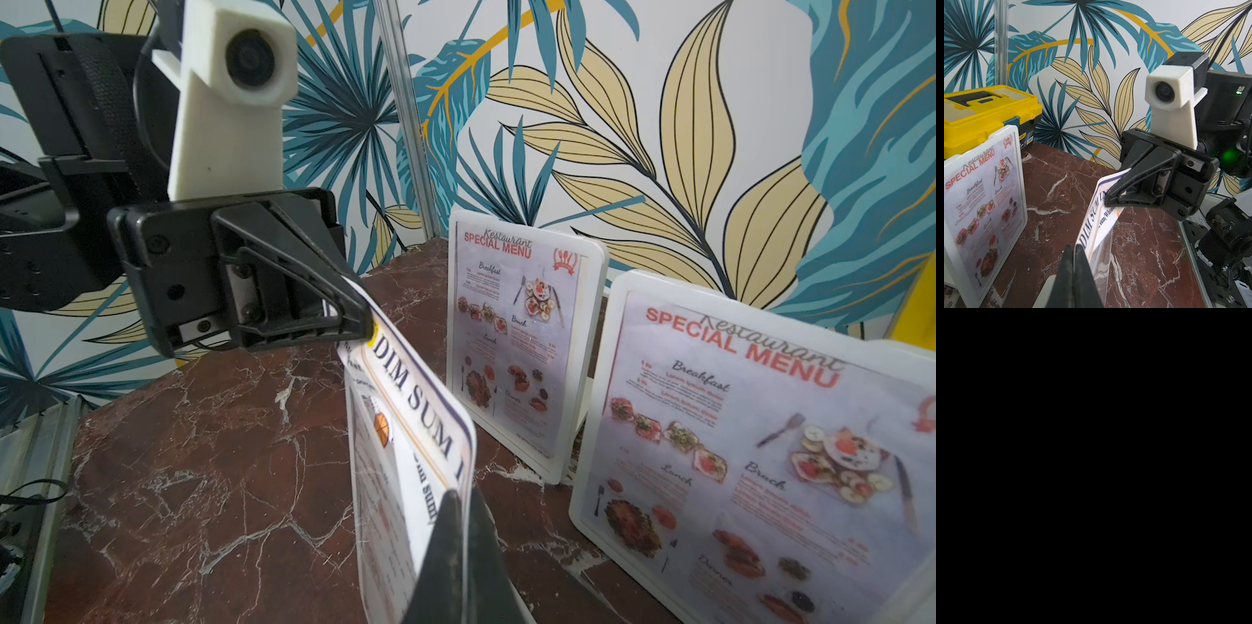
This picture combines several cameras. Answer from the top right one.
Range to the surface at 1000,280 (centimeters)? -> about 27.5 centimeters
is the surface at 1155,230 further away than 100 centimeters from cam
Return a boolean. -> false
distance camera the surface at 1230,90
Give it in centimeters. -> about 21.5 centimeters
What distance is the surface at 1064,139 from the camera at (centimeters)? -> about 73.7 centimeters
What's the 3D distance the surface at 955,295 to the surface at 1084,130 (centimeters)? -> about 57.8 centimeters
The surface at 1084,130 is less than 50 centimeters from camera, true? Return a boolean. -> false
